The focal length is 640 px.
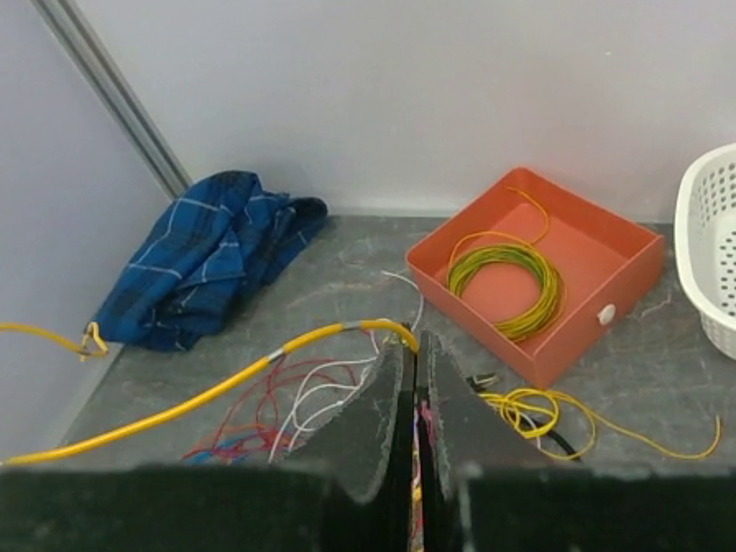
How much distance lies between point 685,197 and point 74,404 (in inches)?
27.98

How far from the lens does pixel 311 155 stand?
83.9 cm

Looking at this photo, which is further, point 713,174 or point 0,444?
point 0,444

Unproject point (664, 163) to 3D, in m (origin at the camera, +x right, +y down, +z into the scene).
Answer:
(0.322, -0.122, 0.667)

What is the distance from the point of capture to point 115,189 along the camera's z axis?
2.870ft

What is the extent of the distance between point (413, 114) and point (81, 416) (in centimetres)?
51.4

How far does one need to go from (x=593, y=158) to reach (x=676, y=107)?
105 mm

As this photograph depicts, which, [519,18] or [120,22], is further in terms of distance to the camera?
[120,22]

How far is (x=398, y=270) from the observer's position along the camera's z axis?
76.1cm

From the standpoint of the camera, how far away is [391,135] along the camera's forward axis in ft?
2.518

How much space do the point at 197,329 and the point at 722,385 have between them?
55.6 cm

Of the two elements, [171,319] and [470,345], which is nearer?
[470,345]

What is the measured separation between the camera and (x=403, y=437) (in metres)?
0.090

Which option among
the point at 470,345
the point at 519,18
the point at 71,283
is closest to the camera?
the point at 519,18

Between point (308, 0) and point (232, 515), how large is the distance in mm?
698

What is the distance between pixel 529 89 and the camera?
654 mm

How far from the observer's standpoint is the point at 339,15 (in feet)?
2.178

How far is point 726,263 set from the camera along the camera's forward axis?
2.039 ft

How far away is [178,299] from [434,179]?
0.335 m

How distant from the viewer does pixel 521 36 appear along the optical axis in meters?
0.612

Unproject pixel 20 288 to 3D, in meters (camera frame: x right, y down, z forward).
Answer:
(-0.394, 0.013, 0.766)

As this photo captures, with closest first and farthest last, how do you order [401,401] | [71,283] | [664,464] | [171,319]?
1. [401,401]
2. [664,464]
3. [171,319]
4. [71,283]

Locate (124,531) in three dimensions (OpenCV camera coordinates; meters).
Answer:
(-0.012, 0.013, 0.034)
